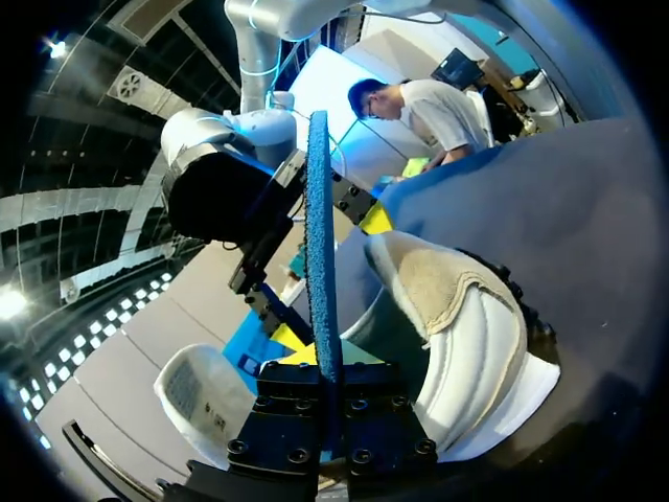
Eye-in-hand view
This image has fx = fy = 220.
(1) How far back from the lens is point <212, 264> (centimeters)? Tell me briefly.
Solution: From the lens, point <212, 264> is about 254.6 cm away.
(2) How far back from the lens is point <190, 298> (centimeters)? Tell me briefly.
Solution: From the lens, point <190, 298> is about 218.7 cm away.
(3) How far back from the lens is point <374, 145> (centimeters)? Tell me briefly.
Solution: From the lens, point <374, 145> is about 188.2 cm away.
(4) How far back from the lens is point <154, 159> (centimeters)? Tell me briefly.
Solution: From the lens, point <154, 159> is about 313.9 cm away.
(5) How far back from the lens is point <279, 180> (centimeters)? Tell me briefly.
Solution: From the lens, point <279, 180> is about 15.4 cm away.
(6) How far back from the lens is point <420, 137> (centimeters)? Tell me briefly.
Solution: From the lens, point <420, 137> is about 150.2 cm away.
